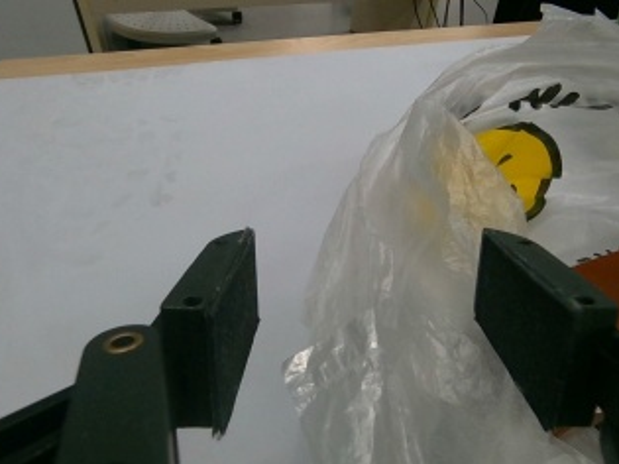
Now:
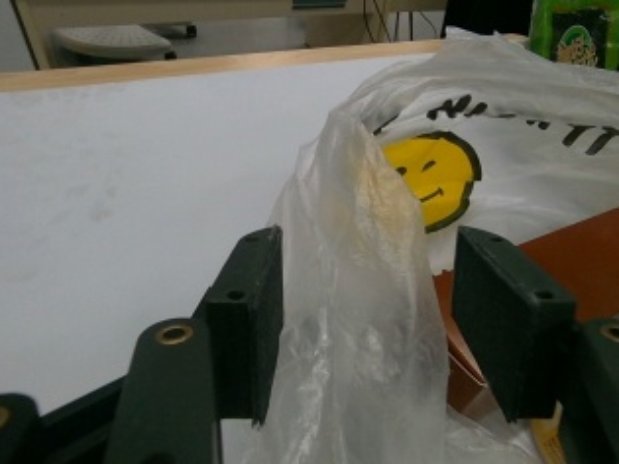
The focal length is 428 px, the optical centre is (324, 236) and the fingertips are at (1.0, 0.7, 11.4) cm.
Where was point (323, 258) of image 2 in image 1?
[401, 260]
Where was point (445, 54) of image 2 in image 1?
[540, 36]
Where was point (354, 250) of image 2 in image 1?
[447, 253]
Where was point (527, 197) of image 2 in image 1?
[612, 197]
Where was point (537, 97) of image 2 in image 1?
out of view
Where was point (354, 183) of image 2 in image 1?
[447, 179]
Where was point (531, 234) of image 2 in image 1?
[617, 238]
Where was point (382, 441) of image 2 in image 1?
out of view
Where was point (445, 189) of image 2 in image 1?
[518, 186]
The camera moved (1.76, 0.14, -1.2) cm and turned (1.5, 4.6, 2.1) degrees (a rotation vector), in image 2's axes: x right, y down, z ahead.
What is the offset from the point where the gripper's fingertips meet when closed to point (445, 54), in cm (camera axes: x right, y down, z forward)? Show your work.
Same point in image 1: (540, 36)
Lens distortion: small
Without the rotation = (540, 36) rotated by (-1.5, -4.6, -2.1) degrees = (489, 49)
Parallax in x = 489 - 445 = 44 px
Pixels from centre = 489 - 324 = 165 px
Depth = (focal length * move right - pixels from centre * move ahead) / parallax = (428 * 1.76 - 165 * (-1.2)) / 44 = (753.28 - (-198)) / 44 = 951.28 / 44 = 21.6 cm
Right of the camera = (x - centre x) * depth / focal length = (445 - 324) * 21.6 / 428 = 6.1 cm
Down from the camera = (y - centre y) * depth / focal length = (54 - 236) * 21.6 / 428 = -9.2 cm
Offset = (right, down, depth) - fingertips = (6.1, -9.2, 21.6) - (1.0, 0.7, 11.4) = (5.1, -9.9, 10.2) cm
Would the fingertips close on that exact spot? no
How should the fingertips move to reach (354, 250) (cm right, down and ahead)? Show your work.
Same point in image 1: (447, 253)
Lens distortion: small
Without the rotation = (447, 253) rotated by (-1.5, -4.6, -2.1) degrees = (411, 260)
Parallax in x = 411 - 354 = 57 px
Pixels from centre = 411 - 324 = 87 px
Depth = (focal length * move right - pixels from centre * move ahead) / parallax = (428 * 1.76 - 87 * (-1.2)) / 57 = (753.28 - (-104.4)) / 57 = 857.68 / 57 = 15.0 cm
Right of the camera = (x - centre x) * depth / focal length = (354 - 324) * 15.0 / 428 = 1.1 cm
Down from the camera = (y - centre y) * depth / focal length = (250 - 236) * 15.0 / 428 = 0.5 cm
Offset = (right, down, depth) - fingertips = (1.1, 0.5, 15.0) - (1.0, 0.7, 11.4) = (0.1, -0.2, 3.6) cm
Would the fingertips close on that exact spot? no
